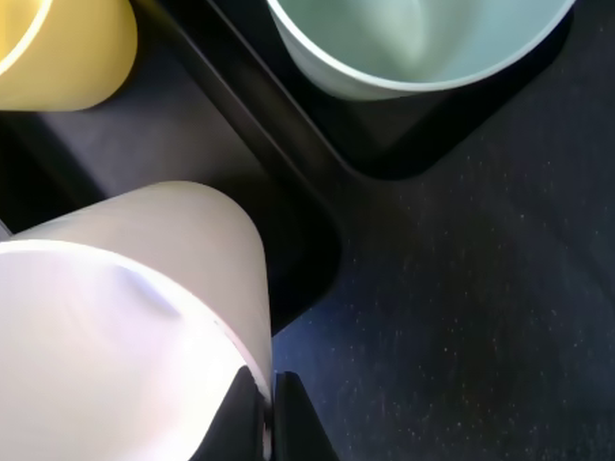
Relative to the camera, the surface at (x=549, y=214) sits at a depth of 18.7 cm.
The Euclidean distance from the surface at (x=169, y=322) to the surface at (x=49, y=90) measures 8.2 cm.
A string stretched from the surface at (x=225, y=138) to the surface at (x=549, y=214) would measure 13.3 cm.
Of the two, the surface at (x=169, y=322) and the surface at (x=49, y=90), the one nearest the camera is the surface at (x=49, y=90).
From the lens, the surface at (x=225, y=138) is about 17.4 cm away.
